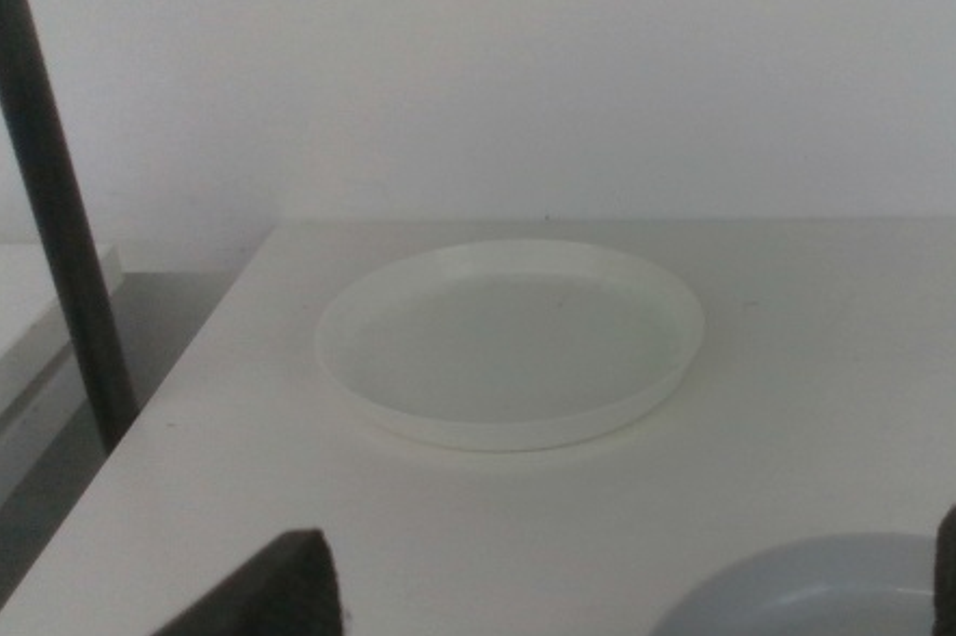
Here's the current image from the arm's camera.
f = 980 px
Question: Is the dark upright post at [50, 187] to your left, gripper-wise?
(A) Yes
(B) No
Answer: (A)

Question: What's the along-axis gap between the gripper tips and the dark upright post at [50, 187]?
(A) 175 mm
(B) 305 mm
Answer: (B)

